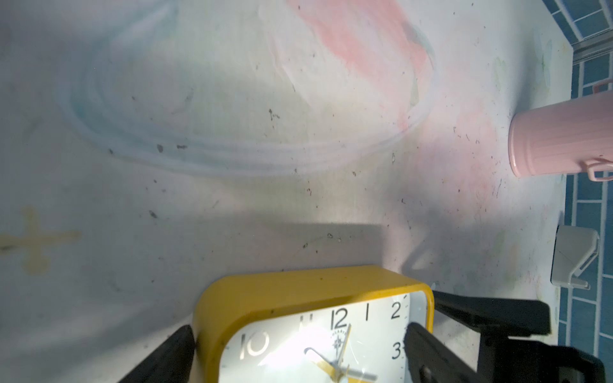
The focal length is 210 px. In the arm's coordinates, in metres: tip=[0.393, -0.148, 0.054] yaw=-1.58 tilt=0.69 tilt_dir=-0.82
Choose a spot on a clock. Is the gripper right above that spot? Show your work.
Clock: at (279, 314)
Where the gripper would land: (300, 324)
Error right in the image: about -0.010 m
Error up in the image: about 0.007 m
Image right, in the arm's axes = (cos(yaw), sin(yaw)) = (cos(-1.58), sin(-1.58)) = (-0.009, -1.000)
Image up, in the arm's axes = (-sin(yaw), cos(yaw)) = (1.000, -0.009)
Move = error right * image right + error up * image up = -0.010 * (-0.009, -1.000) + 0.007 * (1.000, -0.009) = (0.007, 0.010) m
Target = tip + move = (0.393, -0.148) + (0.007, 0.010) = (0.400, -0.138) m
Distance to move = sqrt(0.007^2 + 0.010^2) = 0.012 m
Lined up (within 0.02 m)? 0.012 < 0.02, so yes
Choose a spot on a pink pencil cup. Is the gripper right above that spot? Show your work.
Pink pencil cup: at (546, 132)
Where the gripper would land: (300, 324)
Error right in the image: about 0.369 m
Error up in the image: about 0.132 m
Image right, in the arm's axes = (cos(yaw), sin(yaw)) = (cos(-1.58), sin(-1.58)) = (-0.009, -1.000)
Image up, in the arm's axes = (-sin(yaw), cos(yaw)) = (1.000, -0.009)
Move = error right * image right + error up * image up = 0.369 * (-0.009, -1.000) + 0.132 * (1.000, -0.009) = (0.129, -0.370) m
Target = tip + move = (0.393, -0.148) + (0.129, -0.370) = (0.522, -0.518) m
Distance to move = sqrt(0.129^2 + (-0.370)^2) = 0.392 m
Lined up (within 0.02 m)? 0.392 >= 0.02, so no
